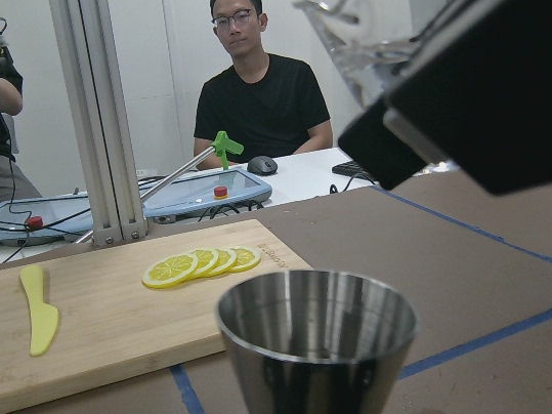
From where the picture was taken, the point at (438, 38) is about 6.4 cm away.
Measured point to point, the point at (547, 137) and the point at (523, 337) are 38.1 cm apart.
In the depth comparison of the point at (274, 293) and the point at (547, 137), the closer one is the point at (547, 137).
